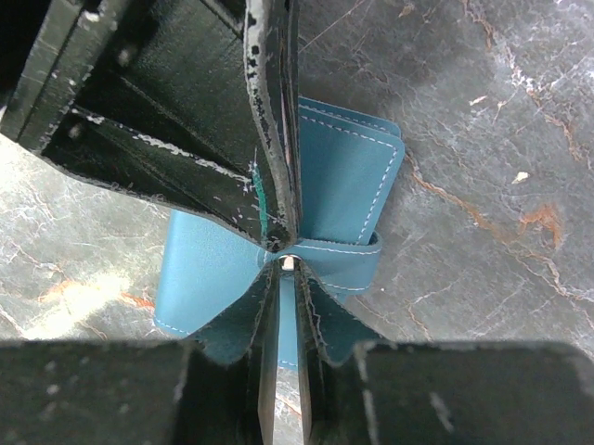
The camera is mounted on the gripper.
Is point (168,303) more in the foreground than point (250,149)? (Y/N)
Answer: N.
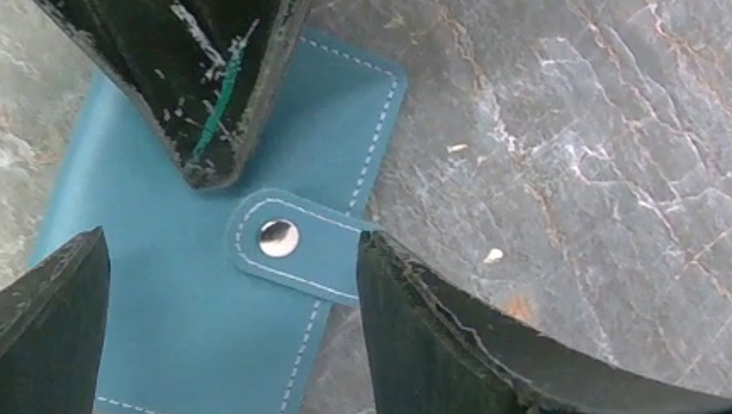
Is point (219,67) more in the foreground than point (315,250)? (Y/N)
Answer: Y.
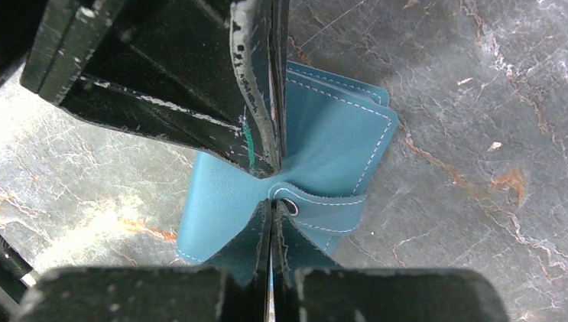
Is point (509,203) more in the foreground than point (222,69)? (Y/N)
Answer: N.
